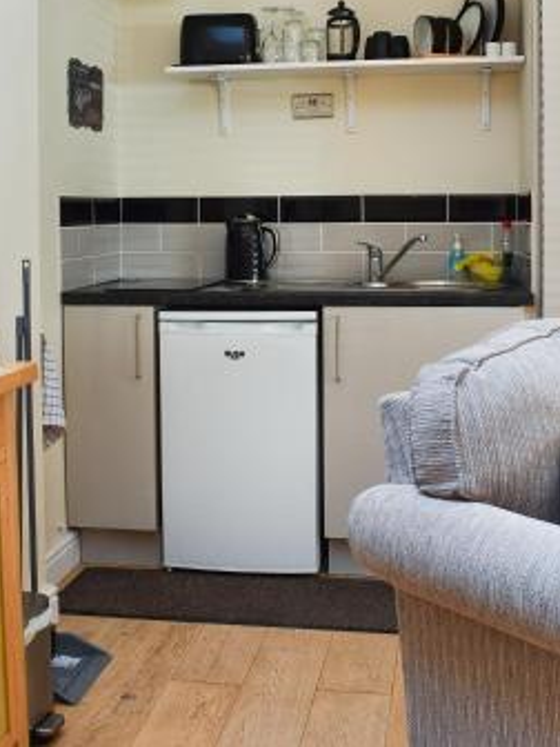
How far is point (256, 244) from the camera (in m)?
4.512
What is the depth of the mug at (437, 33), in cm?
431.2
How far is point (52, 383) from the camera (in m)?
3.439
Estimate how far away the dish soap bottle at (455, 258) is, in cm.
452.0
